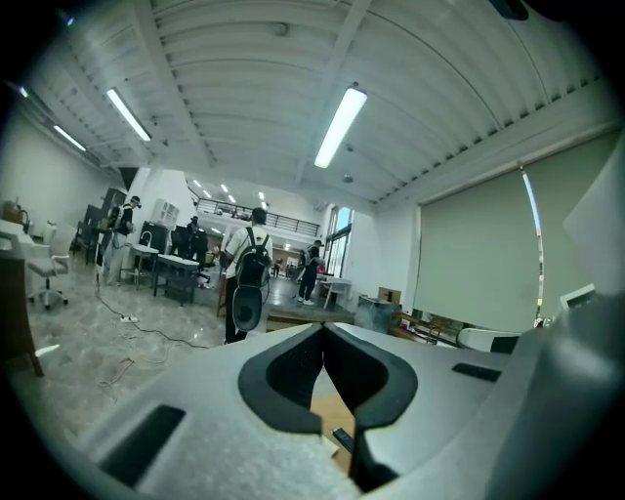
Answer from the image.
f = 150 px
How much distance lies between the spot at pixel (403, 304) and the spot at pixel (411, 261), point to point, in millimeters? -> 697 millimeters
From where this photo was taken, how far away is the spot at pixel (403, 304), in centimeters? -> 206.0 centimeters
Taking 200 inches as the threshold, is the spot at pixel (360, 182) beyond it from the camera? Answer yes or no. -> No
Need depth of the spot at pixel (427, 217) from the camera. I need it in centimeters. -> 215.5 centimeters
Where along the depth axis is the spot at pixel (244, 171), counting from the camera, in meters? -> 2.627 meters
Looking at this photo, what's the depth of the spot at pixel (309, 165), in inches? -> 95.0 inches
